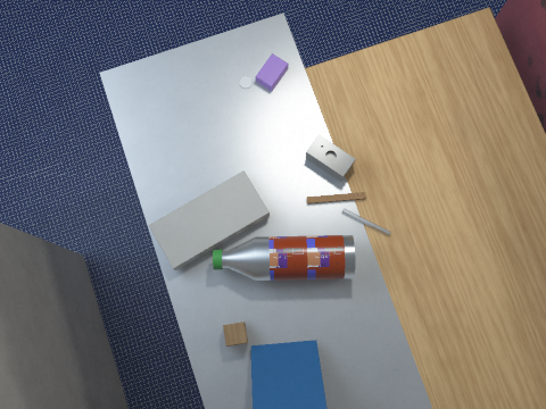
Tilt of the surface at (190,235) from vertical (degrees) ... 90
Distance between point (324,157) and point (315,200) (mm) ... 70
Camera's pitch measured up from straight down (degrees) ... 11
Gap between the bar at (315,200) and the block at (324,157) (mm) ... 20
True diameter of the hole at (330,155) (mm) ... 17
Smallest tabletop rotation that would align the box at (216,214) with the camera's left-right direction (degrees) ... 31
